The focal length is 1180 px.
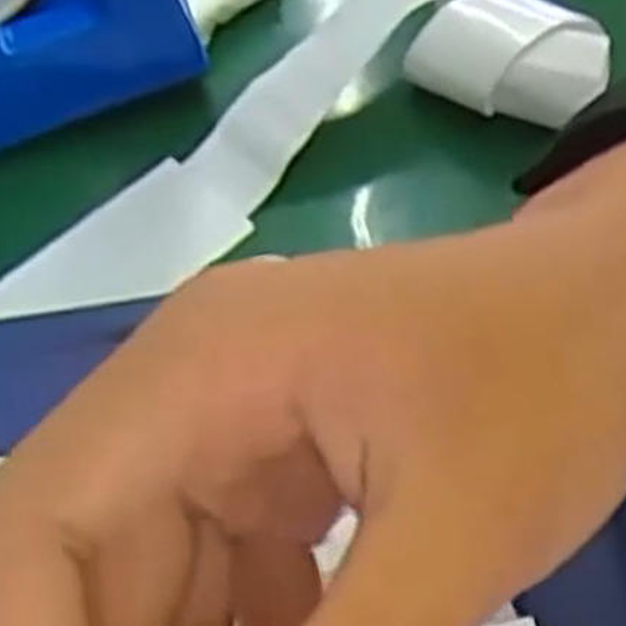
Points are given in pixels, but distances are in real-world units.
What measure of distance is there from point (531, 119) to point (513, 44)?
2.4 cm

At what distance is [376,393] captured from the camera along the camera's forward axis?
0.17 meters

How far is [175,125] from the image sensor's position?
0.39m

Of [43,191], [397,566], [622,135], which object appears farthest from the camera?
[43,191]

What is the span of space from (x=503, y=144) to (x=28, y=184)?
0.506 feet

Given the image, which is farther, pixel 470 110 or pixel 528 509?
pixel 470 110

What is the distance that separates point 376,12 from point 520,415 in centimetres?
21.8

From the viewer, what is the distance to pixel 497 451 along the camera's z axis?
0.18 meters

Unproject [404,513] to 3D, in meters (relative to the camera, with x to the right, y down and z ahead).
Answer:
(0.013, 0.029, 0.168)

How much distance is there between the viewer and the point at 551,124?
1.146 feet

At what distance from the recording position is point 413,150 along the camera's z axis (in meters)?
0.37

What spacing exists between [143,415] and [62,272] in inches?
7.82

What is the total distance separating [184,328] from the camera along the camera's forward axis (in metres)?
0.17

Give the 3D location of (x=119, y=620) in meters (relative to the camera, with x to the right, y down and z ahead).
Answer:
(-0.028, 0.045, 0.177)

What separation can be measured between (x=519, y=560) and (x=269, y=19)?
0.28 metres

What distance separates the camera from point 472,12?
0.35m

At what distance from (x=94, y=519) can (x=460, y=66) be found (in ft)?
0.76

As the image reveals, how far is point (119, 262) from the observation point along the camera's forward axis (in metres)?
0.35

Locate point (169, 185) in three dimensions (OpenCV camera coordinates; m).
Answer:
(-0.044, -0.039, 0.361)

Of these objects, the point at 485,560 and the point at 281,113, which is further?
the point at 281,113

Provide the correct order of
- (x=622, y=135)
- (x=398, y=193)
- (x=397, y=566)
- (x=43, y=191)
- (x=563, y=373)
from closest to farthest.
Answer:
1. (x=397, y=566)
2. (x=563, y=373)
3. (x=622, y=135)
4. (x=398, y=193)
5. (x=43, y=191)

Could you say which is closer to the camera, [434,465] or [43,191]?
[434,465]

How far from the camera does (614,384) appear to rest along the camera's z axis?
190 mm
